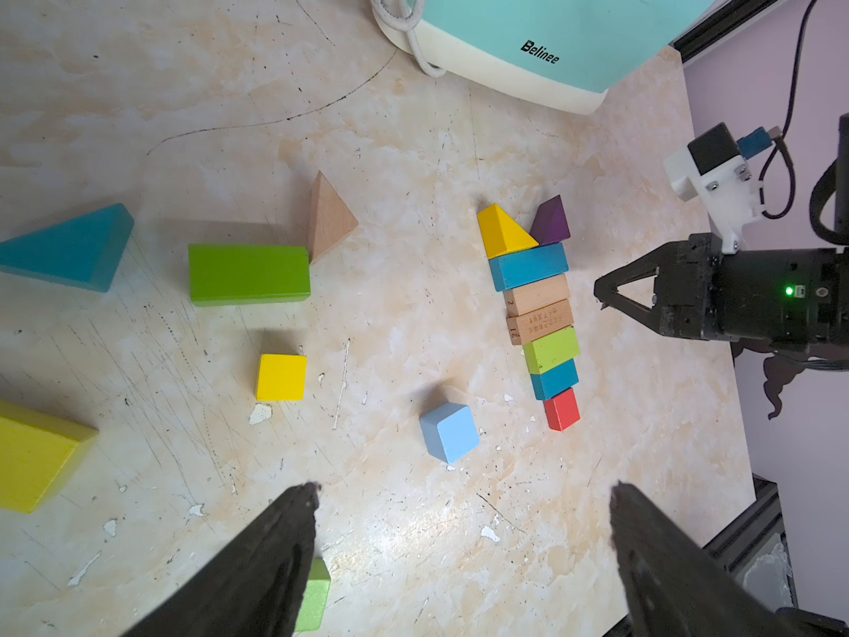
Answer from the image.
- If this photo were flipped upside down, would the green bar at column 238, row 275 appear below the light blue cube at column 447, row 425?
(A) no
(B) yes
- (B)
- Which side of the yellow cube at column 280, row 370 do I nudge, left or right, so it ends up farther from the middle of the image?
(A) right
(B) left
- (A)
- Would a small rightward step of the gripper, as seen by the wrist camera, shrink its side-to-side gap to the yellow cube at column 280, row 370?
(A) no
(B) yes
- (A)
- Copying the photo's arrangement of the light blue cube at column 447, row 425 and the green bar onto a shelf, which side would the light blue cube at column 447, row 425 occupy, right or left?
(A) right
(B) left
- (A)
- After a left-right flip of the image, is the light blue cube at column 447, row 425 to the right or left of the green bar?
(A) left
(B) right
- (A)
